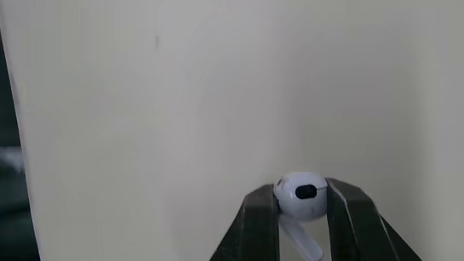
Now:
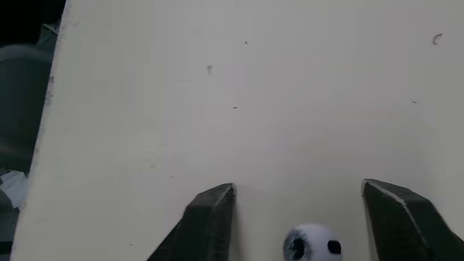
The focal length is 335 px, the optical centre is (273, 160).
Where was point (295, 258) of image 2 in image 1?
moved
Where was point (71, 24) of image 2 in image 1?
out of view
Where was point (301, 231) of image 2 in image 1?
moved
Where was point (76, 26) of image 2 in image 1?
out of view
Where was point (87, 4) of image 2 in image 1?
out of view
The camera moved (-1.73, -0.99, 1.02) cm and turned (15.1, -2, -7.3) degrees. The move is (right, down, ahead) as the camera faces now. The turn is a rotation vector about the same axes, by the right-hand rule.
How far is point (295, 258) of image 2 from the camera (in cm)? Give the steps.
Match in image 1: it moved, so can't triangulate
Depth: about 9.8 cm
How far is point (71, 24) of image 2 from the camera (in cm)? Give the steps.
Match in image 1: out of view, so can't triangulate
Depth: about 12.3 cm
